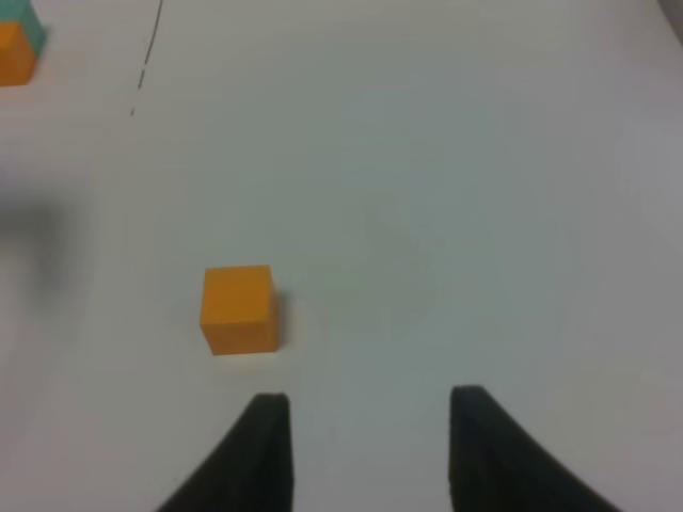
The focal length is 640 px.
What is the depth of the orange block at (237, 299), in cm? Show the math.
Physical size ≈ 5.3 cm
Edges: (236, 268), (240, 353)
Size in pixels = √((240 - 236)² + (353 - 268)²) = 85 px
Depth = focal length · physical size / size in pixels = 640 · 5.3 / 85 = 39.9 cm
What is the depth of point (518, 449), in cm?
9.2
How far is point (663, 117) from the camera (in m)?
0.518
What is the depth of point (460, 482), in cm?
11.0
